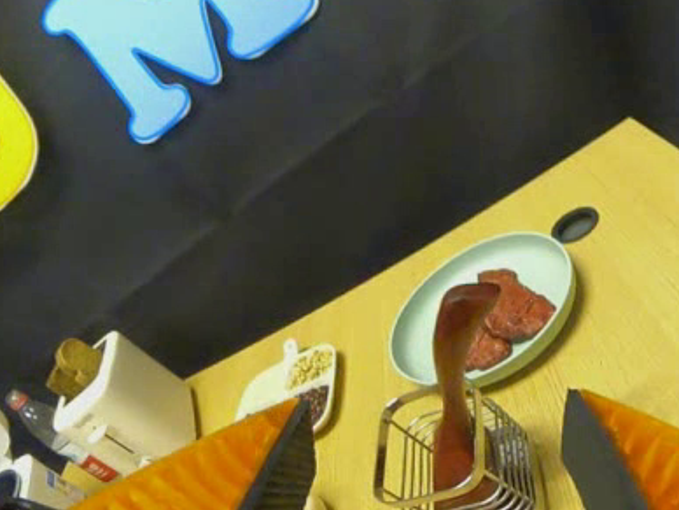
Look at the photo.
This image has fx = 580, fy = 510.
Question: I'm wondering how far the point at (x=384, y=49) is from the spoon at (x=454, y=370).
Options: 34.8 centimeters | 98.1 centimeters | 58.4 centimeters
Answer: 58.4 centimeters

Question: Could you tell me how far apart the point at (x=205, y=423) and the point at (x=370, y=482) really are?
Options: 35.2 centimeters | 21.2 centimeters
Answer: 35.2 centimeters

Question: Which one is more distant from the lens: the spoon at (x=454, y=370) or the point at (x=560, y=186)?
Options: the spoon at (x=454, y=370) | the point at (x=560, y=186)
Answer: the point at (x=560, y=186)

Question: between the point at (x=370, y=482) and the point at (x=384, y=49) which is further from camera
Options: the point at (x=384, y=49) | the point at (x=370, y=482)
Answer: the point at (x=384, y=49)

Question: Is the distance from the camera to the point at (x=286, y=214) smaller than the distance from the camera to the point at (x=179, y=419)?
Options: No | Yes
Answer: No

Question: Report the depth value at the point at (x=296, y=109).
Options: 191.8 centimeters | 120.8 centimeters | 76.1 centimeters
Answer: 76.1 centimeters

Question: What is the distance between the camera and the point at (x=205, y=423)?
Options: 25.7 centimeters | 126.3 centimeters | 74.3 centimeters | 43.7 centimeters
Answer: 74.3 centimeters

Question: From the point at (x=286, y=214), how far is the point at (x=179, y=419)?
Options: 56.1 centimeters | 37.2 centimeters | 127.9 centimeters | 84.7 centimeters
Answer: 37.2 centimeters

